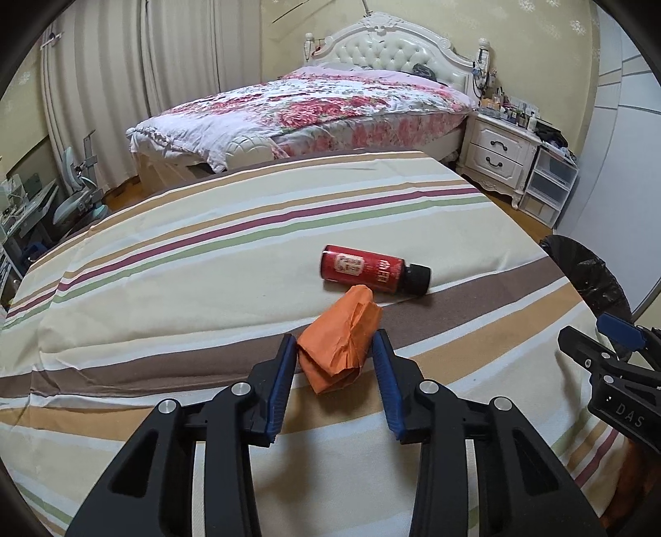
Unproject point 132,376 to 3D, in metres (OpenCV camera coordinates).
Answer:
(-0.135, 0.067, 0.120)

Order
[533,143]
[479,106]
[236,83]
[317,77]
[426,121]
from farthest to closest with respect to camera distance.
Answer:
1. [236,83]
2. [317,77]
3. [479,106]
4. [533,143]
5. [426,121]

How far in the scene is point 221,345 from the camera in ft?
0.464

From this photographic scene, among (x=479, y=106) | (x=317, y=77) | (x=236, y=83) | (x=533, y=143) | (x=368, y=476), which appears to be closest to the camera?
(x=368, y=476)

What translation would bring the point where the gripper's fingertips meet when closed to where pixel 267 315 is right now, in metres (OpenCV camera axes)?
(-0.042, -0.010, 0.026)

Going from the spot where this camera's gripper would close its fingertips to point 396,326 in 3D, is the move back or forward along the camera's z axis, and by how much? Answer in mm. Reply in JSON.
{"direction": "forward", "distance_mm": 20}

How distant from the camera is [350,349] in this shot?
0.108 m

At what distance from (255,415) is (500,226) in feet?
0.876

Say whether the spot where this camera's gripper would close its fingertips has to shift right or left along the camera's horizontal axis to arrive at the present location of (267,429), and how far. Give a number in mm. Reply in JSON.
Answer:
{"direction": "left", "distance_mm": 19}

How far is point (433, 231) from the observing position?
0.211m

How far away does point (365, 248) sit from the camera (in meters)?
0.197

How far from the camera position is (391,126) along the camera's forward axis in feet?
2.443

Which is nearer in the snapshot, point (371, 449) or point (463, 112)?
point (371, 449)

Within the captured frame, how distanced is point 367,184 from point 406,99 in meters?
0.874

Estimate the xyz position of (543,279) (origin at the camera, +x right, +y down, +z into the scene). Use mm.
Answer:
(189, 2, 171)

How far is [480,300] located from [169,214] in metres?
0.324

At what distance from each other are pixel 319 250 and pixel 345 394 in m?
0.111

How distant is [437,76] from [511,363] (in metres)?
2.231

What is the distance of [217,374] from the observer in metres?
0.129

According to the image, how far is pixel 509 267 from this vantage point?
181 millimetres

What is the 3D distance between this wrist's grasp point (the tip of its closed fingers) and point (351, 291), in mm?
29

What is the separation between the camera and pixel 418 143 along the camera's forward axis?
951 millimetres

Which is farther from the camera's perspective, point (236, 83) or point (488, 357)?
point (236, 83)

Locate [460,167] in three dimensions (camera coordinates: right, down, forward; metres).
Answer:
(0.915, -0.797, 1.543)

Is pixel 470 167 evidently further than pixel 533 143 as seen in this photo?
Yes

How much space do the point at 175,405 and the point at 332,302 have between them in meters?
0.115

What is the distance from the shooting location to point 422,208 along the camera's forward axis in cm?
23.5
